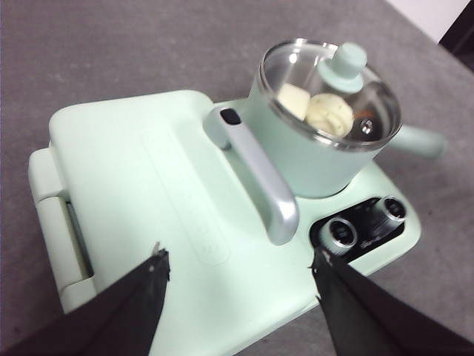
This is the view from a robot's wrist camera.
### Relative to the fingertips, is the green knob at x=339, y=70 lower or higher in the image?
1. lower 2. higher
2.

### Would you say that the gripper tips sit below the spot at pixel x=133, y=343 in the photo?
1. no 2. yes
1.

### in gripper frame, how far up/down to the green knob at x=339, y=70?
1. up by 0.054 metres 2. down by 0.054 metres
1.

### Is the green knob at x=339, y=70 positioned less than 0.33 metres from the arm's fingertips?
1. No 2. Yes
2.

